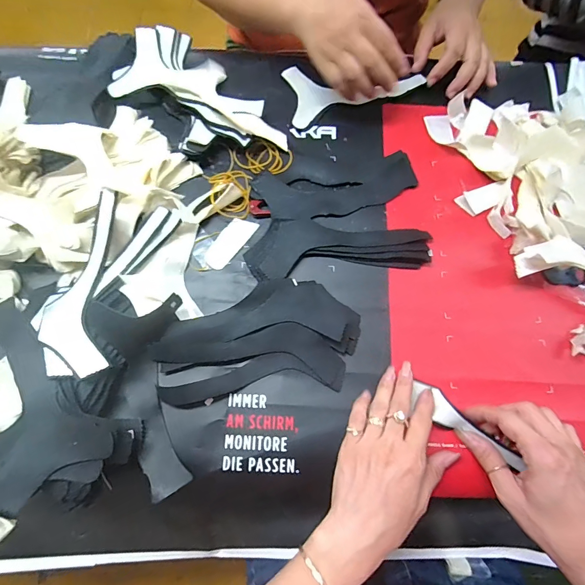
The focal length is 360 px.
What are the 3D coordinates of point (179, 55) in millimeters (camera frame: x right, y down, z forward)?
(-139, -290, 440)

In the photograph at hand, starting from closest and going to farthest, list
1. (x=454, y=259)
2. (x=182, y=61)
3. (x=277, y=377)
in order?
(x=277, y=377)
(x=454, y=259)
(x=182, y=61)

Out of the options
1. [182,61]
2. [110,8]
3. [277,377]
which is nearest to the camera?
[277,377]

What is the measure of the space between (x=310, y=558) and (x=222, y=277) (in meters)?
0.264

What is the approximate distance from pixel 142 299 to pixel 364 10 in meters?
0.372

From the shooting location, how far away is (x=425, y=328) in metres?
0.379

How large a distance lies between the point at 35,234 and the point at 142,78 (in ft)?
0.734

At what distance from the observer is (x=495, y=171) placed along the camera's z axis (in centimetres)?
42.8

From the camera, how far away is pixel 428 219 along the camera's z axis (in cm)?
41.0

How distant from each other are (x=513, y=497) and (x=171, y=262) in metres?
0.374

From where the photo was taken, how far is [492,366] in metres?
0.366

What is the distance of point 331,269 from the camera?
389 millimetres

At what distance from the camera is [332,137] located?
444mm

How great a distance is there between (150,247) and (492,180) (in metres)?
0.399

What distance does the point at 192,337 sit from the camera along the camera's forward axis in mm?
354

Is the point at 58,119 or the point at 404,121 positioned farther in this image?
the point at 404,121

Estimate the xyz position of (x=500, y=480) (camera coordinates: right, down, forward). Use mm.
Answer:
(174, 157, 300)

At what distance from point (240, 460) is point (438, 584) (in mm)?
251

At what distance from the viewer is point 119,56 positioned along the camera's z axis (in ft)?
1.465

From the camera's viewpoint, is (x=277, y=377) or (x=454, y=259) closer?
(x=277, y=377)

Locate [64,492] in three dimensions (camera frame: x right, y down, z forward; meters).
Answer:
(-0.189, 0.166, 0.298)

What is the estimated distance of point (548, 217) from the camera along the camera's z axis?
15.56 inches
